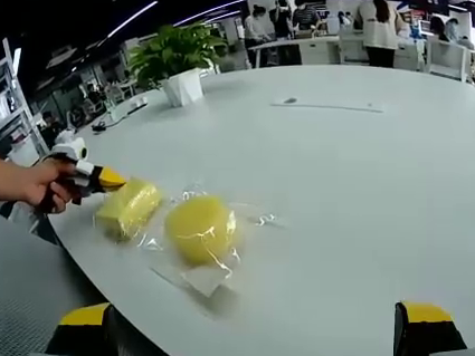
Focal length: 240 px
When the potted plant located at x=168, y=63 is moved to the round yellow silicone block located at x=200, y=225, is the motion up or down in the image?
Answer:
down
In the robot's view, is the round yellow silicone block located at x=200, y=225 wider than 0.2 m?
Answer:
no
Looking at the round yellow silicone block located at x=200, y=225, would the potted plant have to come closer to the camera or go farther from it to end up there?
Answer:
closer
